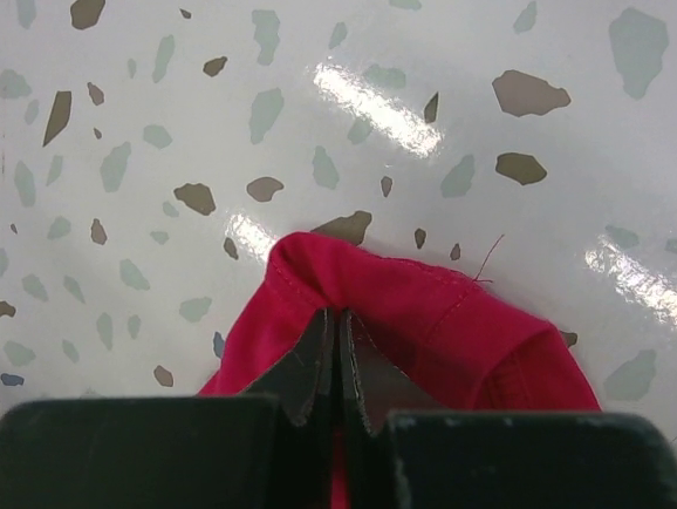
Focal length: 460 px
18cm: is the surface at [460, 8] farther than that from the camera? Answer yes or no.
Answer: No.
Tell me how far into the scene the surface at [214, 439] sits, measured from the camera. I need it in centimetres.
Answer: ~3.2cm.
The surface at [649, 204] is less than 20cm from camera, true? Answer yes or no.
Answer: Yes.
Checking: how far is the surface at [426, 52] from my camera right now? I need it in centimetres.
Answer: ~13.9cm.
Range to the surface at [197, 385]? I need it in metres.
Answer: ~0.179m.
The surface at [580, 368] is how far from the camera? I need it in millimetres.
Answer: ~127mm.
